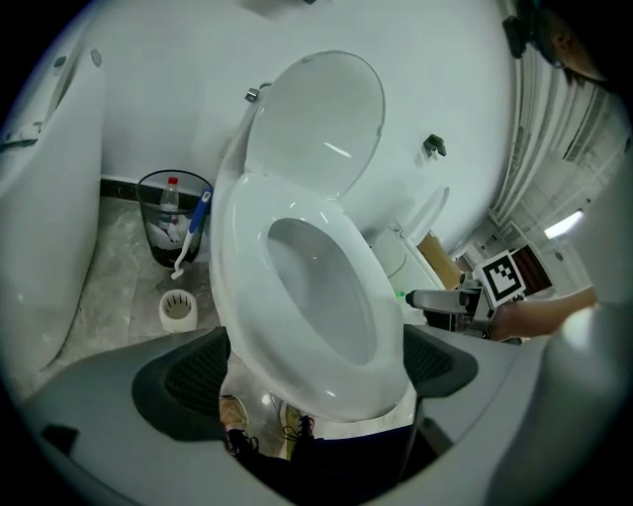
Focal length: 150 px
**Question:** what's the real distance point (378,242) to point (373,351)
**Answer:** 100.0 centimeters

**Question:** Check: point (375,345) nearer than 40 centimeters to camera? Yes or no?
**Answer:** yes

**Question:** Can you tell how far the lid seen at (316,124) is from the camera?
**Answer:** 29.3 centimeters

